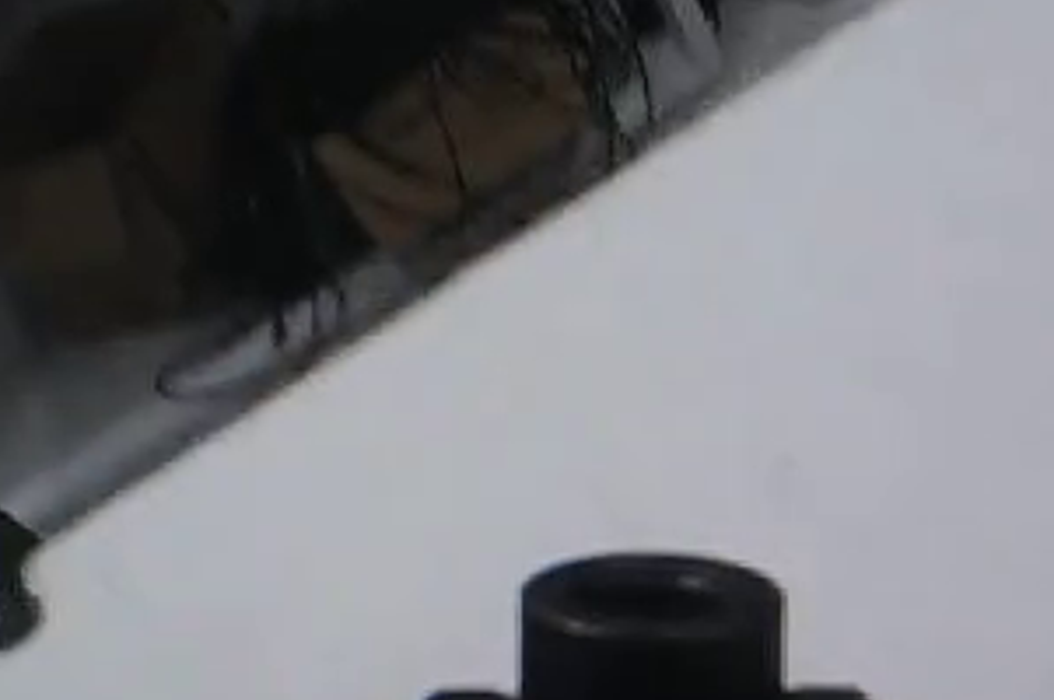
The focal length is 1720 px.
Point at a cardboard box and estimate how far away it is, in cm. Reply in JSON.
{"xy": [82, 169], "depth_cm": 202.3}
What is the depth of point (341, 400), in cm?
72.6
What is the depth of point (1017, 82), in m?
0.694
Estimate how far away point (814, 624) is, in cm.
55.3
